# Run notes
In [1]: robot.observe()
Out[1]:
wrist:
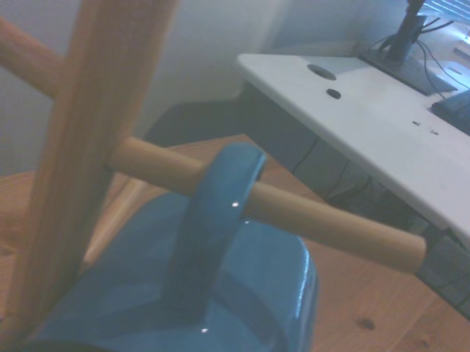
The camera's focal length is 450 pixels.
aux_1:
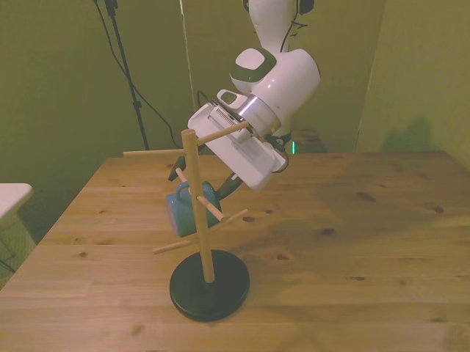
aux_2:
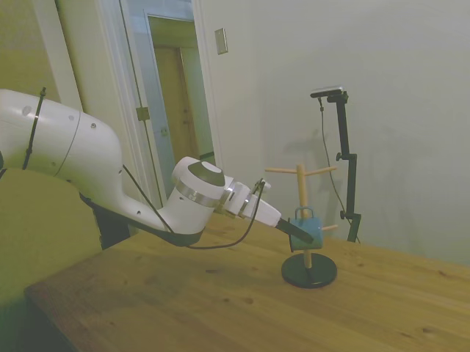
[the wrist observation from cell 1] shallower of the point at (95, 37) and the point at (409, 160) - The point at (95, 37).
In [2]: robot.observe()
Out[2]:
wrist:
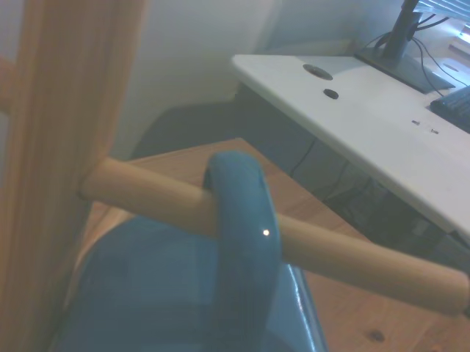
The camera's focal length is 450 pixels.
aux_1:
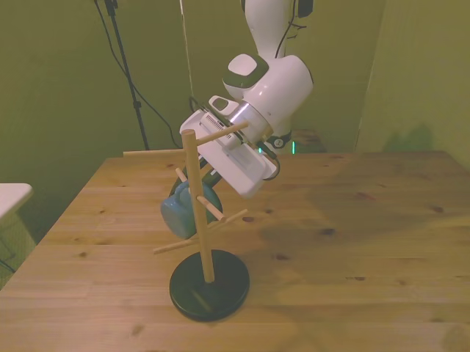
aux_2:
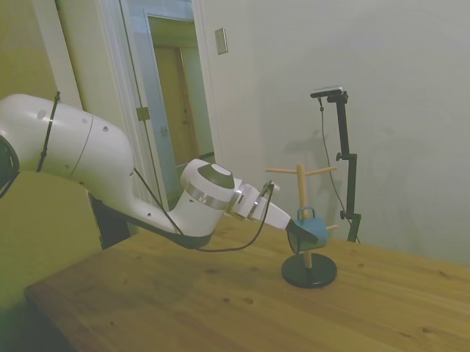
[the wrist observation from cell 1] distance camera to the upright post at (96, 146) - 111 mm.
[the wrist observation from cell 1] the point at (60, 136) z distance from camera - 109 mm.
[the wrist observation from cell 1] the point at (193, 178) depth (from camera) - 111 mm.
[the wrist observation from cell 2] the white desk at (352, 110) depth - 810 mm.
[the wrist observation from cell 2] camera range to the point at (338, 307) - 403 mm.
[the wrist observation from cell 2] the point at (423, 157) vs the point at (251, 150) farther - The point at (423, 157).
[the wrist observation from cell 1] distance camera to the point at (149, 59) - 104 mm.
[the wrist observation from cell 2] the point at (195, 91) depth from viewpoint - 933 mm.
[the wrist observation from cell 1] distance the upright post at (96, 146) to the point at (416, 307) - 428 mm.
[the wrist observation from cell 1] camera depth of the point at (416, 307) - 455 mm.
